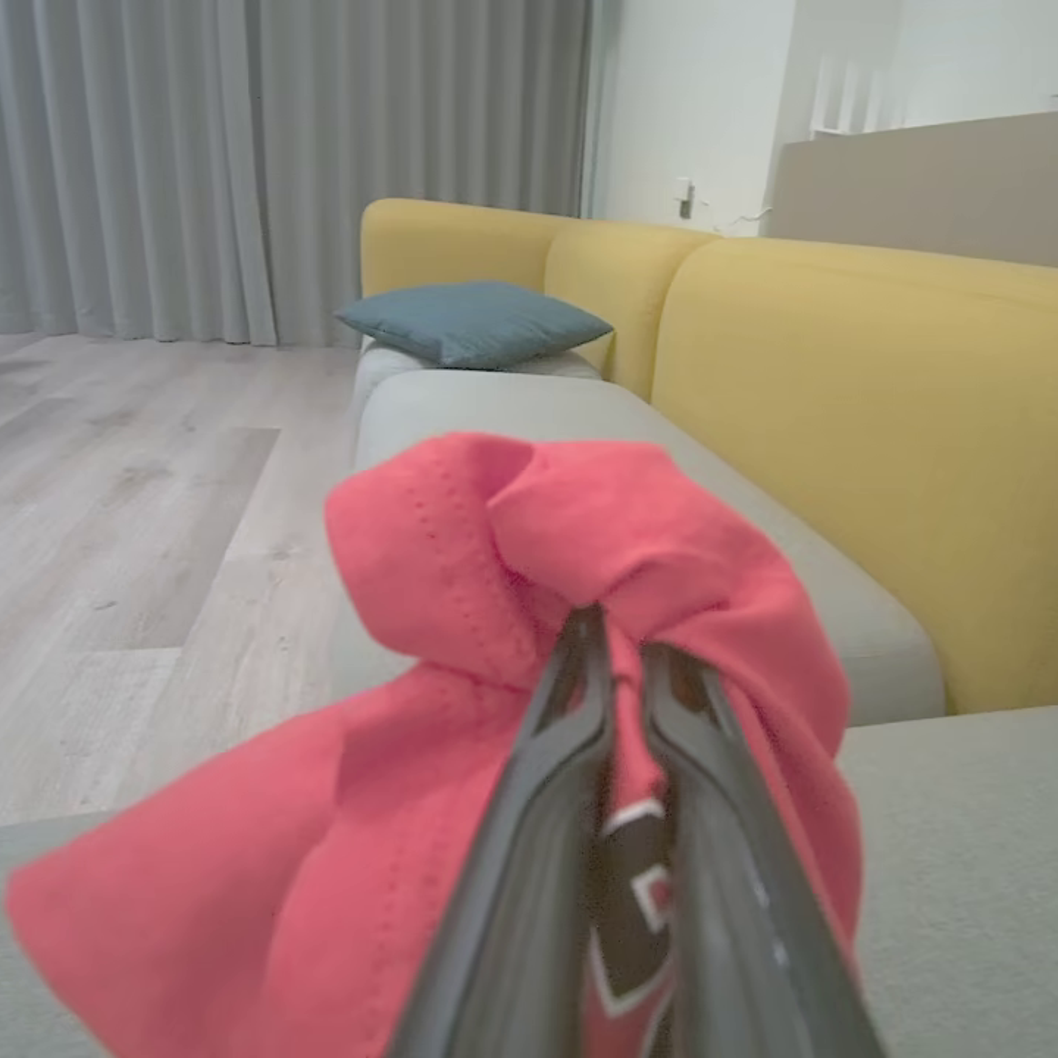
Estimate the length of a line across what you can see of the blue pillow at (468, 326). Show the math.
Physical size ~ 61.3 cm
Edge pixels: (350, 326), (610, 326)
Size in the image = 610 - 350 = 260 px
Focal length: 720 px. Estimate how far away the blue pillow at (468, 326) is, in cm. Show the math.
Distance = focal length * physical size / size in the image = 720 * 61.3 / 260 = 169.8 cm
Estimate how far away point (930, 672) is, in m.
0.70
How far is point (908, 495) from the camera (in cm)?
80.2
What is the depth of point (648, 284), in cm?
162.0
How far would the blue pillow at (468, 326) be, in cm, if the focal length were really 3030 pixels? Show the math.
Distance = focal length * physical size / size in the image = 3030 * 61.3 / 260 = 714.4 cm
